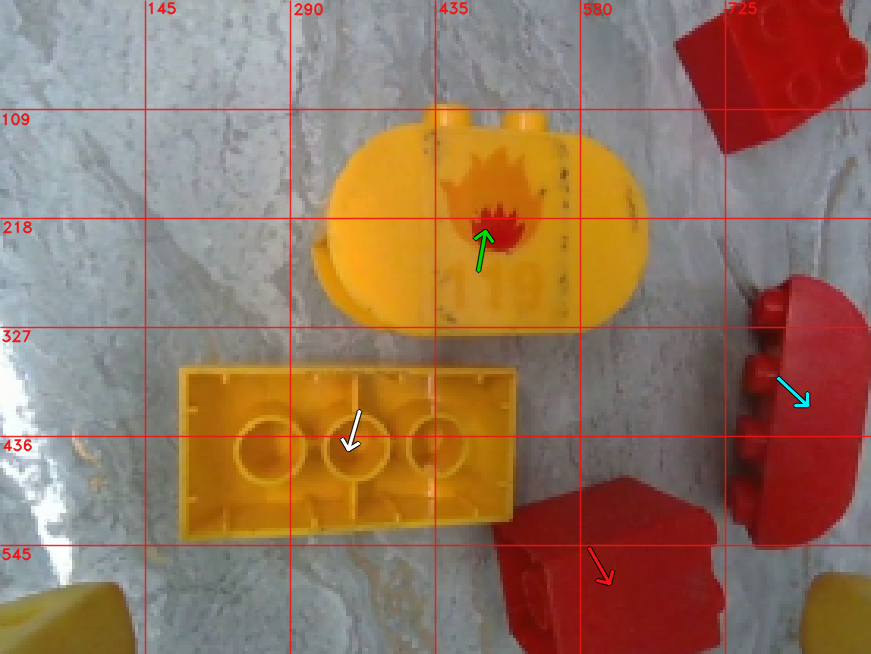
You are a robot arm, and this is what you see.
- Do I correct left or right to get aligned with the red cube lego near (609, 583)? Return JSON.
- {"answer": "right"}
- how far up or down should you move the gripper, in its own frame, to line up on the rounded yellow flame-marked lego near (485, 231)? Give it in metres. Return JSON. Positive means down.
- {"down_m": -0.039}
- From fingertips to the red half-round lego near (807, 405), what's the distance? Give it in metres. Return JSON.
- {"answer_m": 0.100}
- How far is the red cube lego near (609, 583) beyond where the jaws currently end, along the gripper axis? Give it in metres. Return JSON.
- {"answer_m": 0.036}
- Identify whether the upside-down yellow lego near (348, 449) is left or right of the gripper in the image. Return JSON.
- {"answer": "left"}
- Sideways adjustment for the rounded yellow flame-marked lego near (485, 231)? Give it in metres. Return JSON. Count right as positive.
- {"right_m": 0.004}
